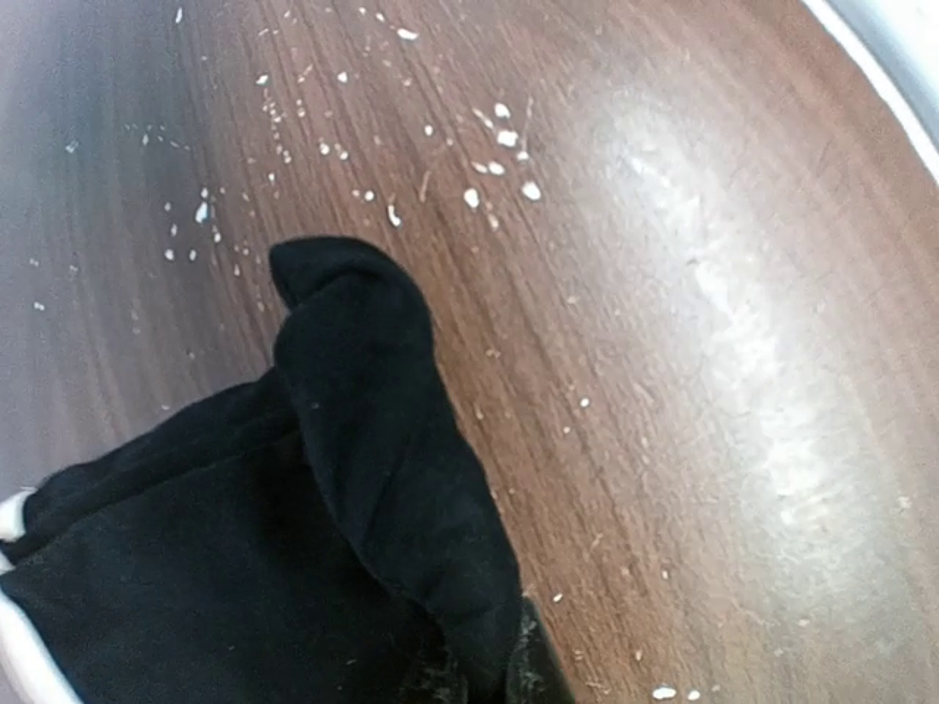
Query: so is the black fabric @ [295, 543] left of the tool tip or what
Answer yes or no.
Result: Yes.
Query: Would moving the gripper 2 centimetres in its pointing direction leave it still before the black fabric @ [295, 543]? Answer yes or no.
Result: No.
